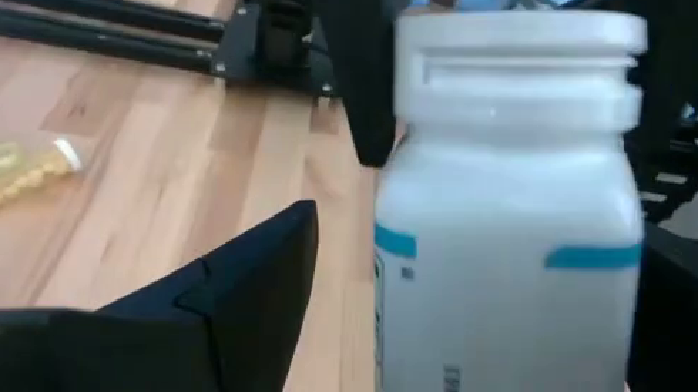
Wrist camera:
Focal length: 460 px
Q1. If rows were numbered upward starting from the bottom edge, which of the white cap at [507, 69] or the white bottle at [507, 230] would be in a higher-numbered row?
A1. the white cap

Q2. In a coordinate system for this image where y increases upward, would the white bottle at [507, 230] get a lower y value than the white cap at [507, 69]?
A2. yes

